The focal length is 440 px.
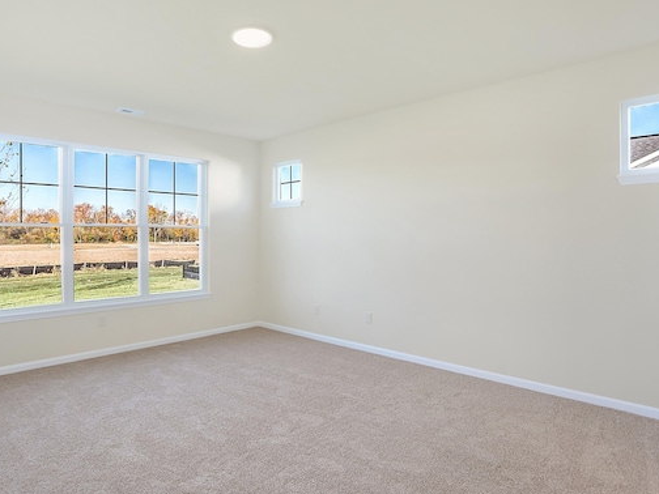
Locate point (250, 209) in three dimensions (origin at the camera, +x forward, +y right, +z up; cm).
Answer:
(601, -111, 52)

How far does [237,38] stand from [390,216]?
2.44 meters

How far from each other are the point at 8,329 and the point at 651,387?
5.32m

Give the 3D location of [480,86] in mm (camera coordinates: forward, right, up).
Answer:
(3976, 1336, 1427)

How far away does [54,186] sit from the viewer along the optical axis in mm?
4300

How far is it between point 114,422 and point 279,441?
1180 mm

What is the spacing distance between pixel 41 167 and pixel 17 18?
207 cm

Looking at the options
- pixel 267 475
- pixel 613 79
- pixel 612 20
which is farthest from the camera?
pixel 613 79

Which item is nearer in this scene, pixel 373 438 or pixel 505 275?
pixel 373 438

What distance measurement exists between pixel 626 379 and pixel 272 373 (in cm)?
280

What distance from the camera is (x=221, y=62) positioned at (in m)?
3.26

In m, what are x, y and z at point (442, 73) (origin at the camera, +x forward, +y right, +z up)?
(3.62, 0.92, 1.41)

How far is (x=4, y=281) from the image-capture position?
13.0 feet

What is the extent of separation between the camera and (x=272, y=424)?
2968 millimetres

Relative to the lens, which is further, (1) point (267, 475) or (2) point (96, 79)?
(2) point (96, 79)

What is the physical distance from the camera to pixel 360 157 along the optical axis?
194 inches

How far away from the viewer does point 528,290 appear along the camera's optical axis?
3764 mm

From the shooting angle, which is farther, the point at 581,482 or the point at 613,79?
the point at 613,79

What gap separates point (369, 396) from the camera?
3.52 metres

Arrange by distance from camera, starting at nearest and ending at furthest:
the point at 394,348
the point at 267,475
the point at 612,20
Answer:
the point at 267,475, the point at 612,20, the point at 394,348

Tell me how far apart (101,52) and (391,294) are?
340 cm

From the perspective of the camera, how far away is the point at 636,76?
3.25 meters

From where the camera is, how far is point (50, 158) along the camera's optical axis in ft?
14.0
